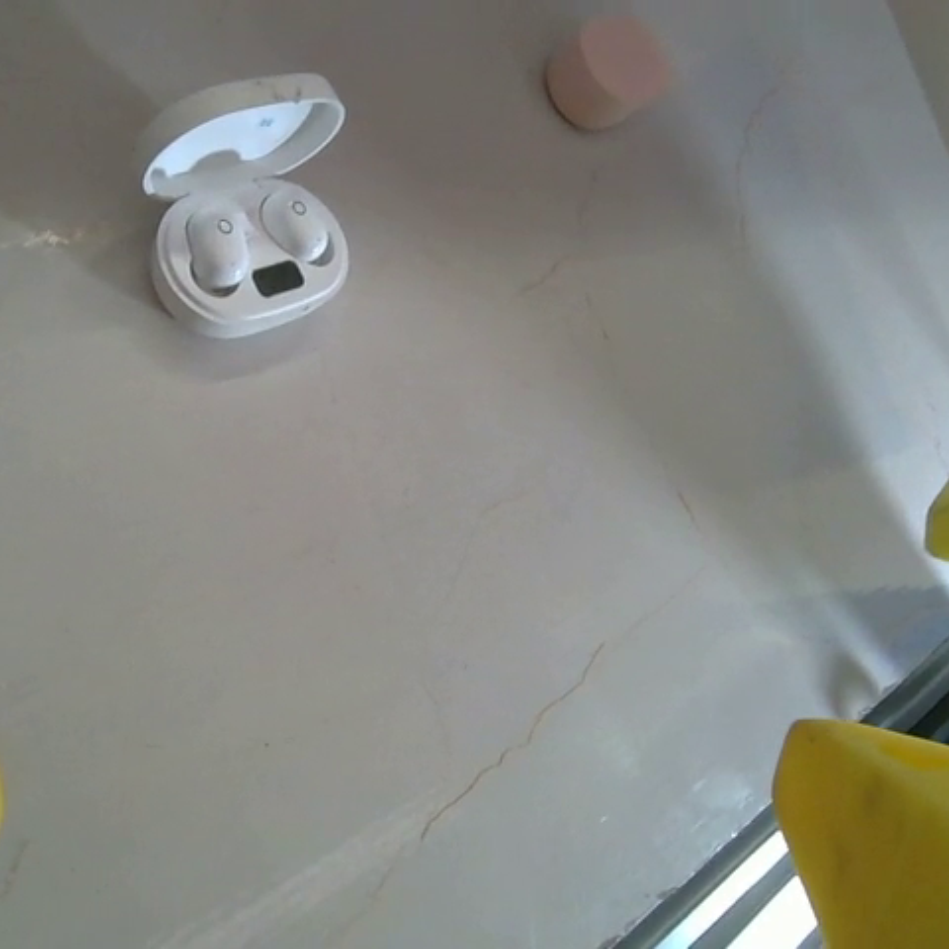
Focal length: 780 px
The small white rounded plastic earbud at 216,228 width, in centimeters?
About 1.5 centimeters.

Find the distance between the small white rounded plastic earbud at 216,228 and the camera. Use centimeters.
It's 20.8 centimeters away.

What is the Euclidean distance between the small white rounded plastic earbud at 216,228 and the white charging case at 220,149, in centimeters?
Roughly 2.0 centimeters in a straight line.

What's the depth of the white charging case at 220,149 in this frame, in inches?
8.0 inches or so.

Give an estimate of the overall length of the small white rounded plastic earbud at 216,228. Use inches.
It measures roughly 0.9 inches.

